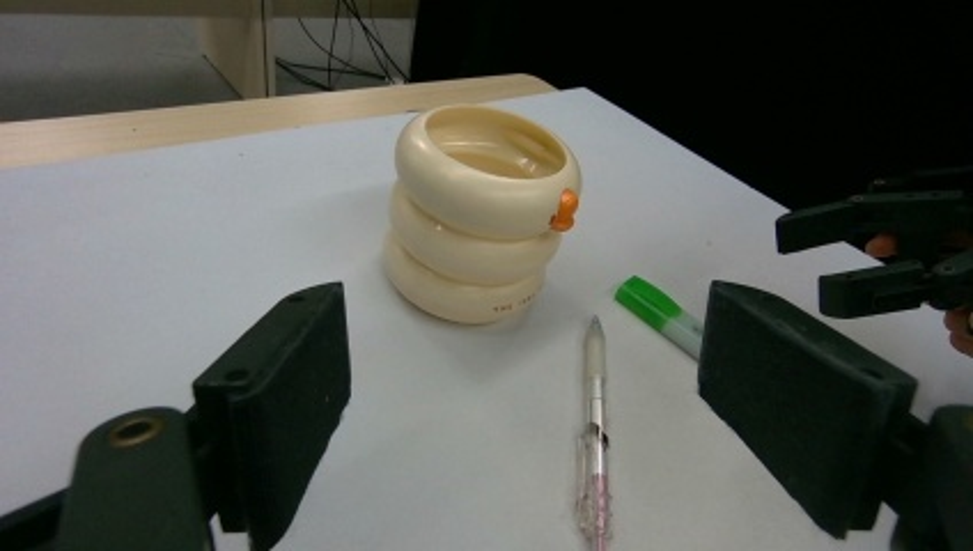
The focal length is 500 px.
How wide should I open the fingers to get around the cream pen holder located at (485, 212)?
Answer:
About 97 millimetres
